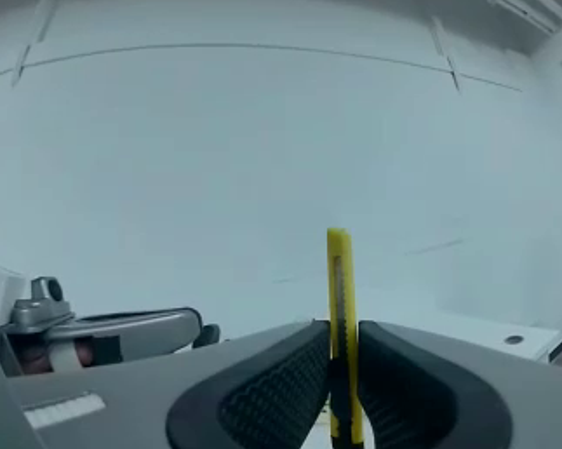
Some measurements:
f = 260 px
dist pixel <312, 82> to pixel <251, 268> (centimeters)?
88.2 centimeters.
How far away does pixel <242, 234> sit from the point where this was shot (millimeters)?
1030 millimeters.
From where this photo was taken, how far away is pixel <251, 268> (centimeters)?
102.0 centimeters.
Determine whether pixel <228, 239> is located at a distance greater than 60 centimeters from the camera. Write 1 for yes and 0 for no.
1
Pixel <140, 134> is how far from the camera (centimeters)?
101.5 centimeters.
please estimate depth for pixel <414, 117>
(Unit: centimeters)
120.4 centimeters.
